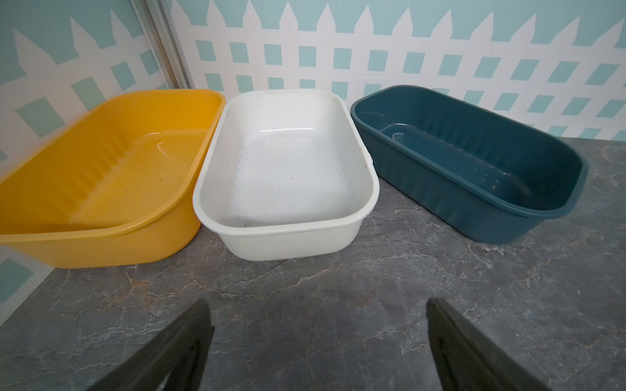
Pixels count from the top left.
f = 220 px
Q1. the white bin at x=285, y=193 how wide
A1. ~15.9 centimetres

